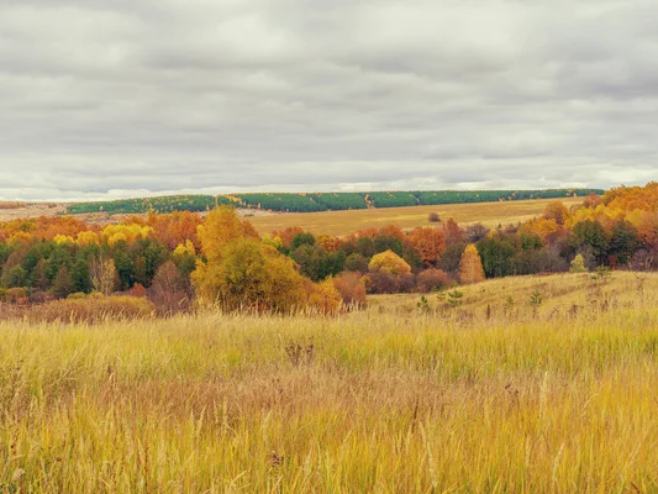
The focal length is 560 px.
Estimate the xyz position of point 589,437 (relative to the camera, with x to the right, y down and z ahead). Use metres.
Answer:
(1.45, 1.06, 3.11)

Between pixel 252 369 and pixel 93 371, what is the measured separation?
1.53 m

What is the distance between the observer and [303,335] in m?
7.75

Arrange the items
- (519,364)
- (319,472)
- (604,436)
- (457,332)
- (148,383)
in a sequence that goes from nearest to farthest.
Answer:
(319,472) → (604,436) → (148,383) → (519,364) → (457,332)

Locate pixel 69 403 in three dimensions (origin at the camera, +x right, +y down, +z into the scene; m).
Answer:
(-1.96, 1.18, 4.29)

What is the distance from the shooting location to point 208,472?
286 cm

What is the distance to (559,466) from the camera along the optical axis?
2.75 metres

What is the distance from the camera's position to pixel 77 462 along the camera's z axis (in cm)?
286

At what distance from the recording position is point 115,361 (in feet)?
19.2

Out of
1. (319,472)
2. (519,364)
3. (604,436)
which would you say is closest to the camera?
(319,472)

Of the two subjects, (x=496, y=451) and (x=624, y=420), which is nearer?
(x=496, y=451)

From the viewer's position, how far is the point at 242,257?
38.6 m

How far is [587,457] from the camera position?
9.53 feet

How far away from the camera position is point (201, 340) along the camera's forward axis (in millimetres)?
7380

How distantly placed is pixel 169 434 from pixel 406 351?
388 cm

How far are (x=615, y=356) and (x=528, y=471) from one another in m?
4.19

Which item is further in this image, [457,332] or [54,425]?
[457,332]

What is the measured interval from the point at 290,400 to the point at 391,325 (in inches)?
184

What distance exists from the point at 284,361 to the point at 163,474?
3.69m

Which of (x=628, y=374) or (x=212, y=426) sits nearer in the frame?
(x=212, y=426)

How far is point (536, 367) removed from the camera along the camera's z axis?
573 centimetres

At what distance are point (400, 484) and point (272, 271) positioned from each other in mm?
36570

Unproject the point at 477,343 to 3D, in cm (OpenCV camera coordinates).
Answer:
(181, 119, 687)
